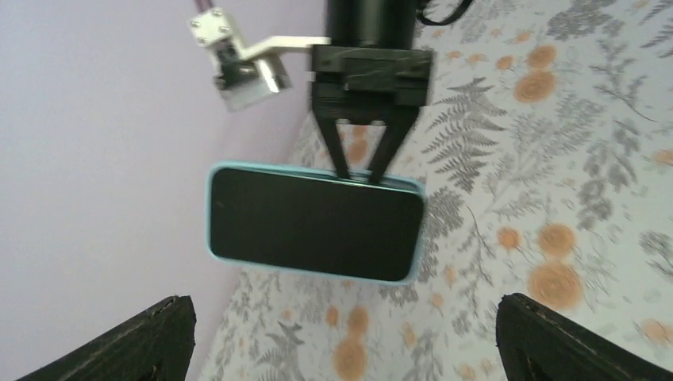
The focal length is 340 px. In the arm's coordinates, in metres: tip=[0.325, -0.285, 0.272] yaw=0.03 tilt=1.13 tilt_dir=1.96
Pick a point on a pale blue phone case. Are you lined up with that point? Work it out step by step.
Pale blue phone case: at (402, 184)
Going straight down, the gripper lands at: (547, 375)
Offset right in the image ≈ -0.025 m
Offset up in the image ≈ 0.107 m
Image right, in the arm's axes = (cos(yaw), sin(yaw)) = (cos(0.03), sin(0.03)) = (1.000, 0.030)
Image up, in the arm's axes = (-sin(yaw), cos(yaw)) = (-0.030, 1.000)
Move = offset right · image right + offset up · image up = -0.025 · (1.000, 0.030) + 0.107 · (-0.030, 1.000) = (-0.028, 0.106) m
Goal = tip + move = (0.325, -0.285) + (-0.028, 0.106) = (0.297, -0.179) m
Distance to move = √((-0.028)² + 0.106²) = 0.110 m
Lined up (within 0.02 m)? 0.110 ≥ 0.02, so no
